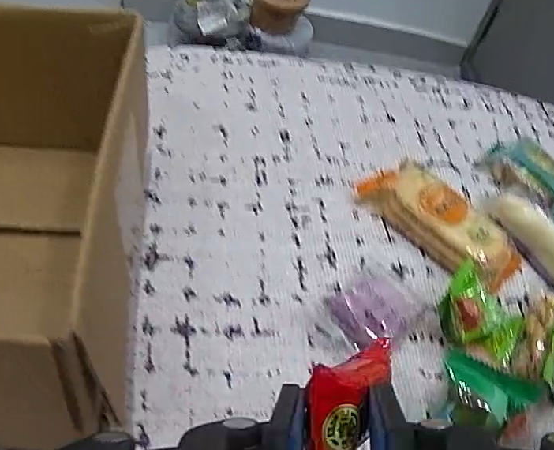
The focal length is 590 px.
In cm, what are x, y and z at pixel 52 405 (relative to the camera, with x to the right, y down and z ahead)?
(-7.6, 5.9, 18.0)

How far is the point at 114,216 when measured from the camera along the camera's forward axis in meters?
0.23

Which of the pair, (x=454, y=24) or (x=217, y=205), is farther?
(x=454, y=24)

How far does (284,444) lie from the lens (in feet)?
0.33

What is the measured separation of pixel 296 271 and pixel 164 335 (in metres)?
0.08

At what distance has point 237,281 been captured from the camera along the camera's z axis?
0.31 meters

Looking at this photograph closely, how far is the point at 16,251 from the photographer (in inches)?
11.31

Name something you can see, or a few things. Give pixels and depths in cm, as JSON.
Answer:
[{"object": "red candy packet", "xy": [342, 414], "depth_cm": 13.4}, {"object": "bed", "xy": [267, 142], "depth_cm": 38.5}]

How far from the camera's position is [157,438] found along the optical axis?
241 millimetres

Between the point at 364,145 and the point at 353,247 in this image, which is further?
the point at 364,145

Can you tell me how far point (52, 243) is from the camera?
0.30 meters

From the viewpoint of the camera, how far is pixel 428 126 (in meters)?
0.43

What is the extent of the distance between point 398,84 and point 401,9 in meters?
1.08

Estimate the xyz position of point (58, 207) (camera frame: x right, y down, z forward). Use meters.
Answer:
(-0.123, -0.011, 0.313)

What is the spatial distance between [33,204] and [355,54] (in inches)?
50.48

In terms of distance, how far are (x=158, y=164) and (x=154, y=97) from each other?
0.06 meters

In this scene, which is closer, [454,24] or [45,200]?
[45,200]

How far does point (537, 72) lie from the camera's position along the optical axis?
1.24 metres
